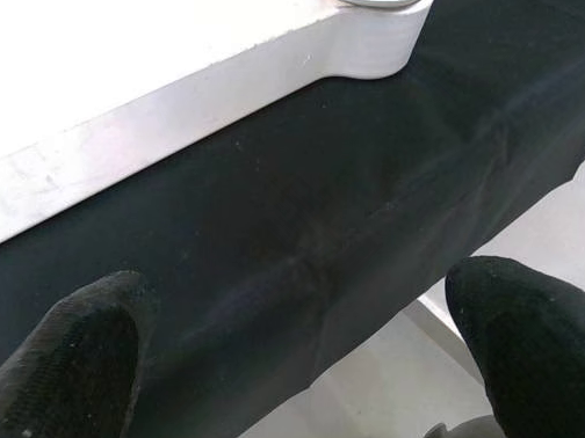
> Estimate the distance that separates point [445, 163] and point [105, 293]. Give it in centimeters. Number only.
17.2
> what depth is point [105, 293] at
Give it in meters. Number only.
0.082
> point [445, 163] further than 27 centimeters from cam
No
